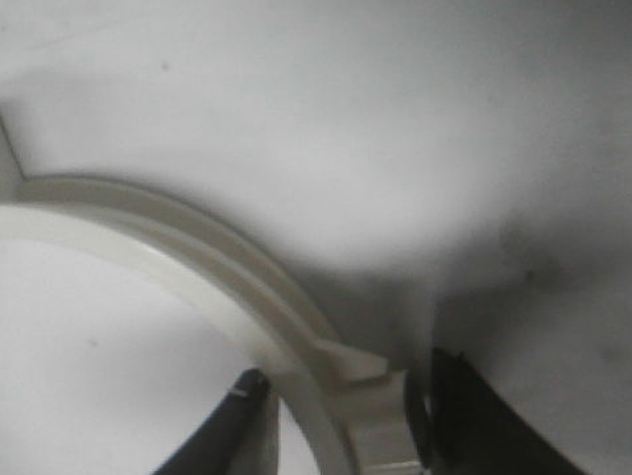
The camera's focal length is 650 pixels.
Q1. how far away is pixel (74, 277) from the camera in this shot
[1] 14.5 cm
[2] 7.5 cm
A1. [1]

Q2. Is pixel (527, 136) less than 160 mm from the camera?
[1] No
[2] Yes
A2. [2]

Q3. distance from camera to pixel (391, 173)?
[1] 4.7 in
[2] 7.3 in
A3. [1]

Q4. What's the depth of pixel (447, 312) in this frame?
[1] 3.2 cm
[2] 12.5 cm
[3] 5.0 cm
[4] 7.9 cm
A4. [2]

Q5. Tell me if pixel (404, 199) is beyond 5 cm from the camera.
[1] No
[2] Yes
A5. [2]

